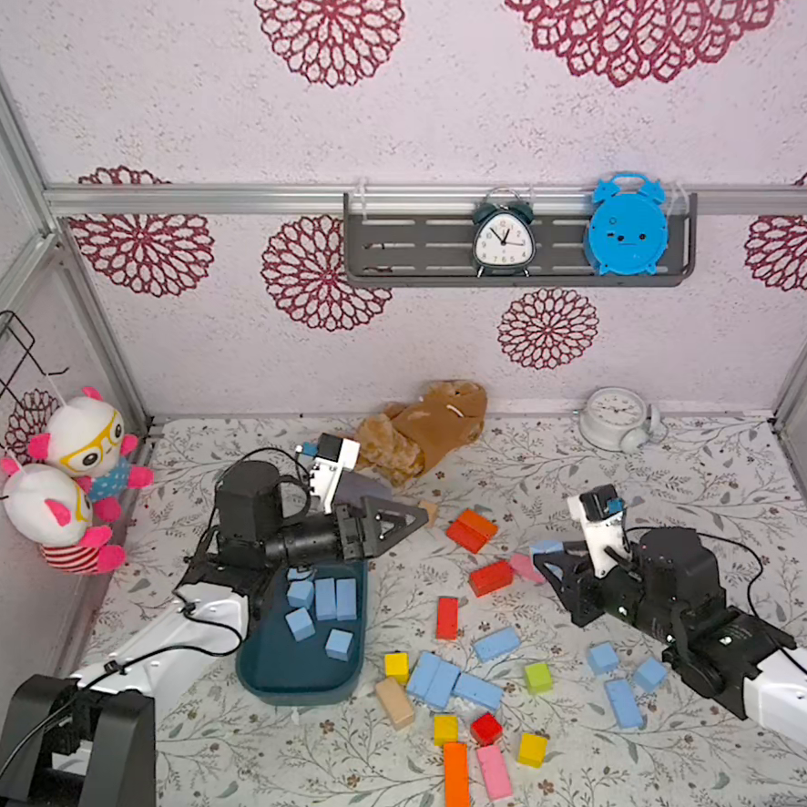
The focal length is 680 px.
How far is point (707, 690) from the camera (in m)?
0.60
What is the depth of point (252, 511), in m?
0.66
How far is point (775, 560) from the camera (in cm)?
105.0
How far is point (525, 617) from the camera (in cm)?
98.5
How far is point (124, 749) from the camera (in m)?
0.44
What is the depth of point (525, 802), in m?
0.82
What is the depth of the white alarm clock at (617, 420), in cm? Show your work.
True size ≈ 14.0 cm
Opposite edges: (590, 393), (644, 447)
Size in the image = √((644 − 590)² + (447 − 393)²) = 76 px
Distance from the camera = focal length × true size / size in the image = 680 × 14.0 / 76 = 125.3 cm
